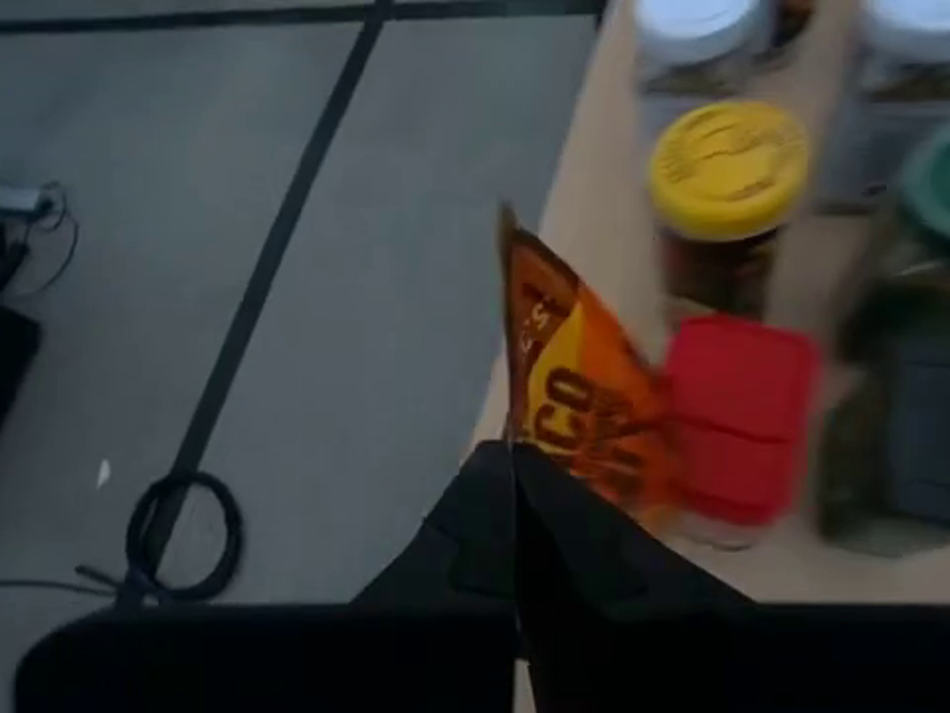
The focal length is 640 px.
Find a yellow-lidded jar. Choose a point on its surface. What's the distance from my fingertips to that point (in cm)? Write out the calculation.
Where the fingertips would meet: at (523, 475), depth ≈ 11.0 cm
Yellow-lidded jar: at (729, 161), depth ≈ 20.7 cm
Ahead = object depth - fingertip depth = 20.7 - 11.0 = 9.7 cm
Right of the fingertips ≈ 7.6 cm
Down from the fingertips ≈ -8.5 cm
Straight-line distance = sqrt(ahead^2 + right^2 + down^2) = sqrt(9.7^2 + 7.6^2 + (-8.5)^2) = 15.0 cm
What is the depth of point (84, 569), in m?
1.443
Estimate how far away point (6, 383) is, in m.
1.685
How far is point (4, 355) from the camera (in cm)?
167.1
